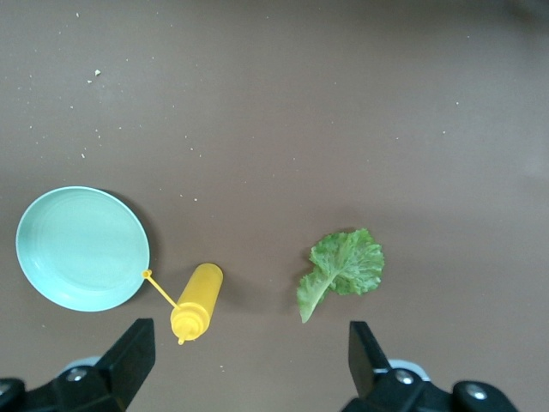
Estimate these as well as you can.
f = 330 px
camera range to the yellow squeeze bottle: 39.3 centimetres
the mint-green plate width: 19.6 centimetres
